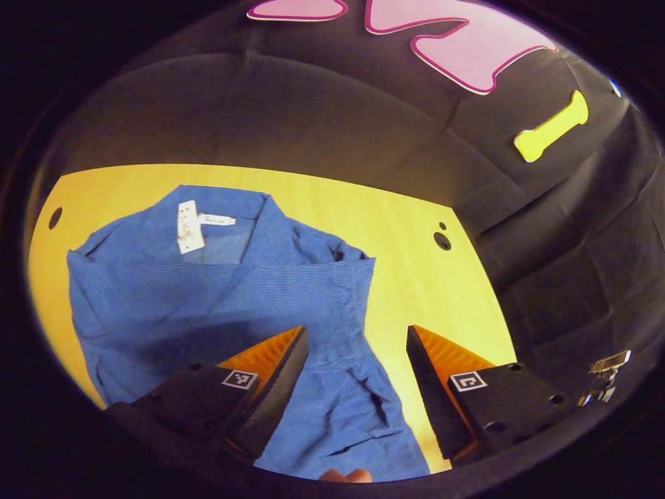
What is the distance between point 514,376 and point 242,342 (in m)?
0.23

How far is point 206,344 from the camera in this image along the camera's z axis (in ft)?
0.59

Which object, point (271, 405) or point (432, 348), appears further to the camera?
point (432, 348)

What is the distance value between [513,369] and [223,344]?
235mm

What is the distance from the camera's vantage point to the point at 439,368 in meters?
0.08

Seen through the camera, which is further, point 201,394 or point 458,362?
point 458,362

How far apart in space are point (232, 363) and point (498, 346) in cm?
52.9

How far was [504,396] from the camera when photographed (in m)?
0.04

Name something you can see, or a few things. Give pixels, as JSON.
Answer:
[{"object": "yellow wood-grain worktop", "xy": [400, 229]}, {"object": "blue ribbed-cloth shirt", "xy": [219, 304]}]

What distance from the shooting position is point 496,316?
410 millimetres

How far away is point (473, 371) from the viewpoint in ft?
0.23

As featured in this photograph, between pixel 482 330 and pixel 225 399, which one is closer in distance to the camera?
pixel 225 399

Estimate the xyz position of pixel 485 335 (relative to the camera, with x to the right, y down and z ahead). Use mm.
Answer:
(330, 214, 365)

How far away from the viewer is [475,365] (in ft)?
0.25

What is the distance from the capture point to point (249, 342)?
0.658ft

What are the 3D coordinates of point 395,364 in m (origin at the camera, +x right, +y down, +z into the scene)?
(0.089, 0.194, 0.276)

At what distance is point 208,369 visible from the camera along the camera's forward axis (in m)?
0.07

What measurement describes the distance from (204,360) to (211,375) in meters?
0.14
